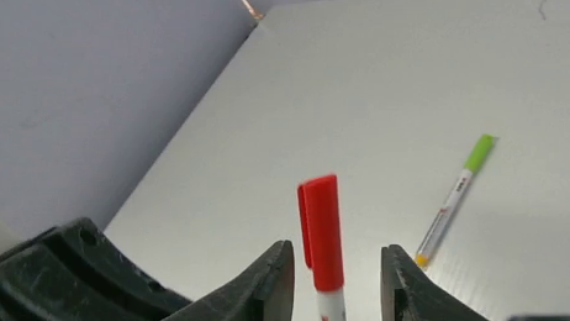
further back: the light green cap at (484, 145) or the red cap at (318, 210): light green cap
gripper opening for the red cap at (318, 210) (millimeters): 13
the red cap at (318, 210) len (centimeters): 4
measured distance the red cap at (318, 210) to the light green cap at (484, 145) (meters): 0.32
